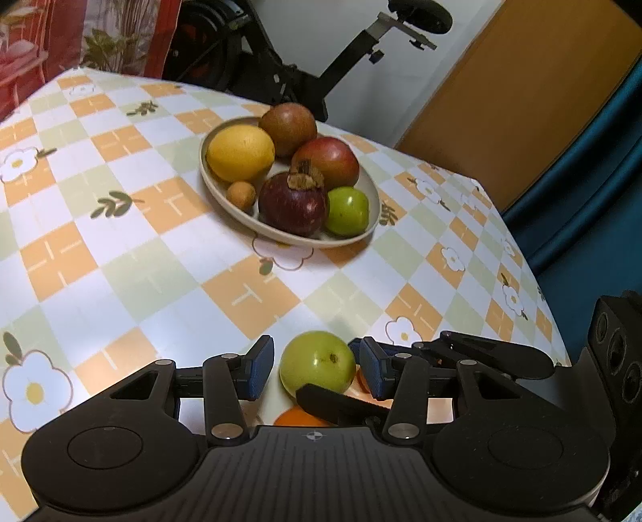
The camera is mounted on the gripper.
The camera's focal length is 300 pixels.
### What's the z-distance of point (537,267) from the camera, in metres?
0.568 metres

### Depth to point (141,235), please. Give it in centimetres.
20.2 centimetres

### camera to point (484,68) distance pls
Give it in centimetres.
43.0 centimetres

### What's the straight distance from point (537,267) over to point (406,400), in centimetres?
70.5 centimetres

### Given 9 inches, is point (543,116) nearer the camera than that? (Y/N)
N

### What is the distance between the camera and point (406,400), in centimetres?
7.6 centimetres

